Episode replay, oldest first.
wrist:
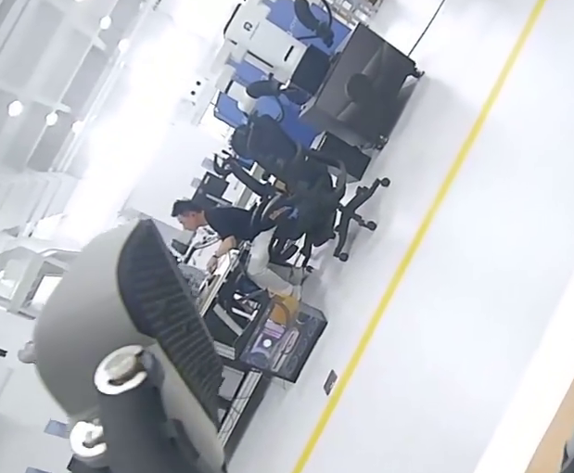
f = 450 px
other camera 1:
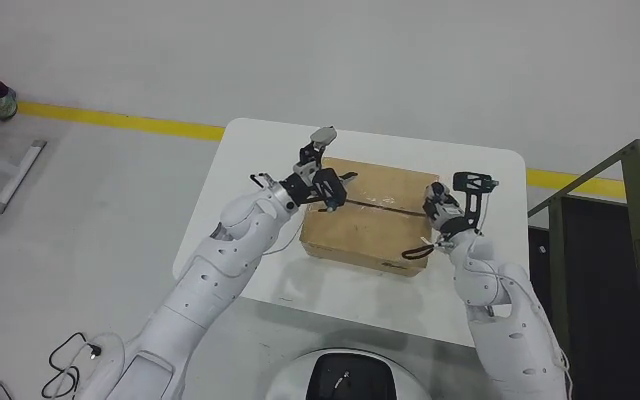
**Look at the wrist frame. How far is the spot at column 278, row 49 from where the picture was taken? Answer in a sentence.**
The spot at column 278, row 49 lies at roughly 3.75 m from the camera.

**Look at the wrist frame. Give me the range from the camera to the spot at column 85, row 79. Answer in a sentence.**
The spot at column 85, row 79 is at a depth of 7.91 m.

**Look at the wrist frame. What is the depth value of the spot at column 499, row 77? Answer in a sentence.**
The z-distance from the camera to the spot at column 499, row 77 is 2.24 m.

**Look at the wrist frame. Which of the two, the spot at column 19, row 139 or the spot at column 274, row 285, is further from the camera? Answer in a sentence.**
When the spot at column 19, row 139 and the spot at column 274, row 285 are compared by camera distance, the farther is the spot at column 19, row 139.

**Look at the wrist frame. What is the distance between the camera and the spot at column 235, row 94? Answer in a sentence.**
The distance between the lens and the spot at column 235, row 94 is 3.82 m.

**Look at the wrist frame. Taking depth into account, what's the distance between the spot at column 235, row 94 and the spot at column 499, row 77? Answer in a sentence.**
The distance separating the spot at column 235, row 94 and the spot at column 499, row 77 is roughly 2.23 m.

